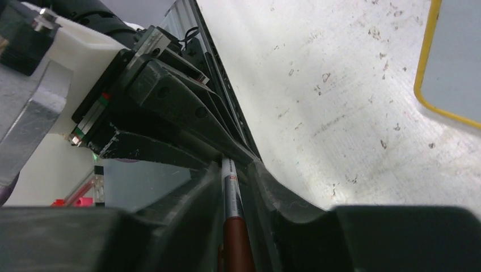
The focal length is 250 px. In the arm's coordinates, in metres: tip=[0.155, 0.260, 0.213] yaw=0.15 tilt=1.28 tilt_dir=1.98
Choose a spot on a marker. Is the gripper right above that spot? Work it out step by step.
Marker: at (233, 238)
Spot straight below the gripper: (233, 165)
Gap right in the picture ≈ 0.029 m
Gap up in the picture ≈ -0.038 m
Picture right, in the arm's axes = (cos(yaw), sin(yaw)) = (cos(0.15), sin(0.15)) = (0.989, 0.149)
Picture up, in the arm's axes = (-sin(yaw), cos(yaw)) = (-0.149, 0.989)
Move = gap right · picture right + gap up · picture up = 0.029 · (0.989, 0.149) + (-0.038) · (-0.149, 0.989) = (0.034, -0.033) m
Goal = tip + move = (0.155, 0.260) + (0.034, -0.033) = (0.189, 0.227) m
Distance to move = √(0.034² + (-0.033)²) = 0.047 m
Lined up (within 0.02 m)? 0.047 ≥ 0.02, so no
